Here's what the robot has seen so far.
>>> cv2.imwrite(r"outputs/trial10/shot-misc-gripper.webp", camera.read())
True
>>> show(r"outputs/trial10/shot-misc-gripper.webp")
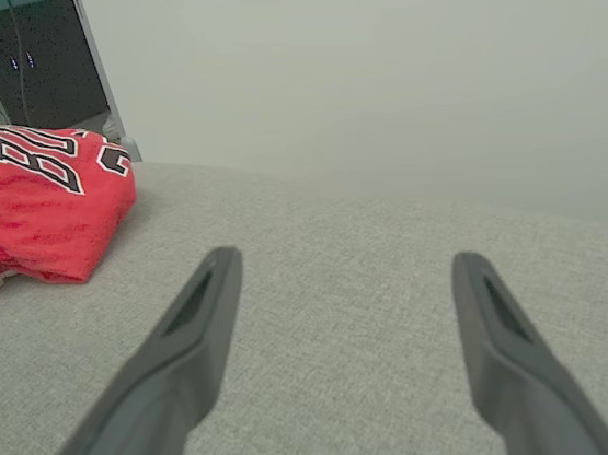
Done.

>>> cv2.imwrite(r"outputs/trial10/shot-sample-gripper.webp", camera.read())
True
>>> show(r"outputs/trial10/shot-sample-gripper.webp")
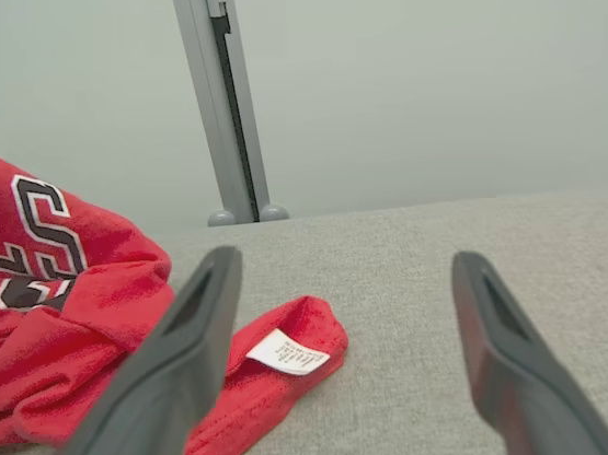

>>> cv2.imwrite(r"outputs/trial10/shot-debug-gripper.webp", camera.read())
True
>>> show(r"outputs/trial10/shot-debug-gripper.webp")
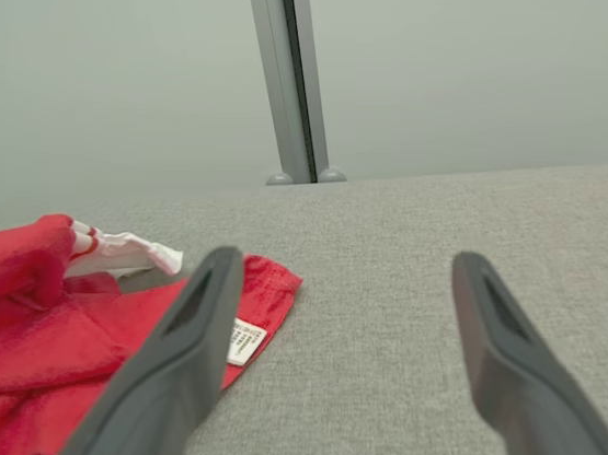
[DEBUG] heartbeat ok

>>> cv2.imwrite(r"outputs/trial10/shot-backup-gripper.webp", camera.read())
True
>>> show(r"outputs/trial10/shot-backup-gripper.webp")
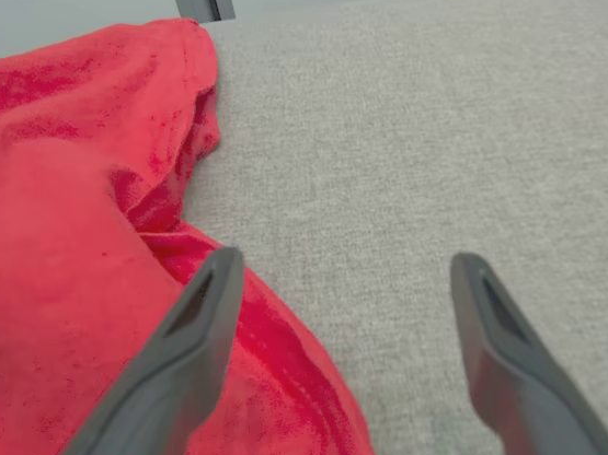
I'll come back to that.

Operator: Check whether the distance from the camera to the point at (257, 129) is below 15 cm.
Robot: no
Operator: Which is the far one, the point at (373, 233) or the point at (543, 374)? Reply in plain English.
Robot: Of the point at (373, 233) and the point at (543, 374), the more distant from the viewpoint is the point at (373, 233).
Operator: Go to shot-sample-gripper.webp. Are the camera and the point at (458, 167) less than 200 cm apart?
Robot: yes
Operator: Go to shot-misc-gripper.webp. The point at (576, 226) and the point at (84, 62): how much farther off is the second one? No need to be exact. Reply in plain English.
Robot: The point at (84, 62) is farther from the camera than the point at (576, 226) by 178 cm.
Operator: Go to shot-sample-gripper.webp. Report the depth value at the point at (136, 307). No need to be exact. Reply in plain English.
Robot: The point at (136, 307) has a depth from the camera of 24 cm.
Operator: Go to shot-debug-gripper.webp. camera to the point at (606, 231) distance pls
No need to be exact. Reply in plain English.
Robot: The point at (606, 231) has a depth from the camera of 30 cm.
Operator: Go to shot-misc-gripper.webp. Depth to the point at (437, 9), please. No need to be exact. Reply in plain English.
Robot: The distance from the camera to the point at (437, 9) comes out to 61 cm.
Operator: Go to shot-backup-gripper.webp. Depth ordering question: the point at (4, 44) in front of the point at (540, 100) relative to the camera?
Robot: no
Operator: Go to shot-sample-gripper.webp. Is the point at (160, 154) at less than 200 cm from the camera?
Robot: yes
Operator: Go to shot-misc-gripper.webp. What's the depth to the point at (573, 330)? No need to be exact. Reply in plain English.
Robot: The depth of the point at (573, 330) is 24 cm.
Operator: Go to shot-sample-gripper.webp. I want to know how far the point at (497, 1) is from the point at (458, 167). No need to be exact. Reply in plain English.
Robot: Between the point at (497, 1) and the point at (458, 167), the distance is 20 cm.
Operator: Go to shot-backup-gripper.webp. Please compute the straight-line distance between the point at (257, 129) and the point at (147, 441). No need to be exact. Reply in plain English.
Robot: The vector from the point at (257, 129) to the point at (147, 441) has a length of 18 cm.
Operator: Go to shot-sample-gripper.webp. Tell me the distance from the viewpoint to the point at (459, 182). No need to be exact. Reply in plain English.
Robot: The point at (459, 182) sits 69 cm from the camera.
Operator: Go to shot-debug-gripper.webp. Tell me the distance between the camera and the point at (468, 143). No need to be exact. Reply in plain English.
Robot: Looking through the camera, the point at (468, 143) is about 66 cm away.
